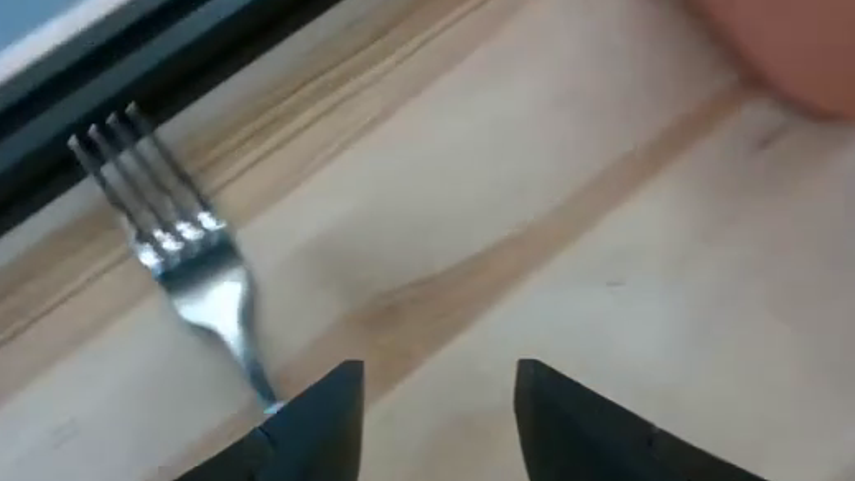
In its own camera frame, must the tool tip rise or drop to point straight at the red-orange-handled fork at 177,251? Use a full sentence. In the camera picture, the vertical way to aim at the red-orange-handled fork at 177,251 is up.
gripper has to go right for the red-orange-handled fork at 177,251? No
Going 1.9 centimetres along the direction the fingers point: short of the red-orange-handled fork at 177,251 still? Yes
